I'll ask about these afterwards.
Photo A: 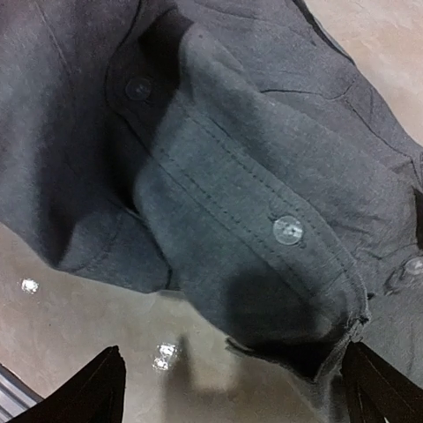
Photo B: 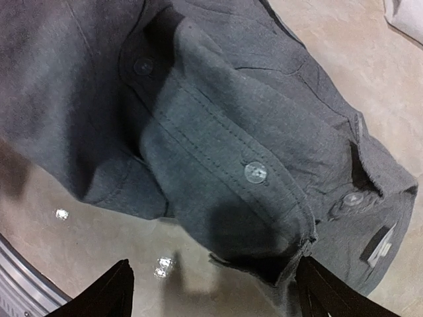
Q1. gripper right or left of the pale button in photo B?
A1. Left

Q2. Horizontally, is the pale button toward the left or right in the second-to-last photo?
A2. Right

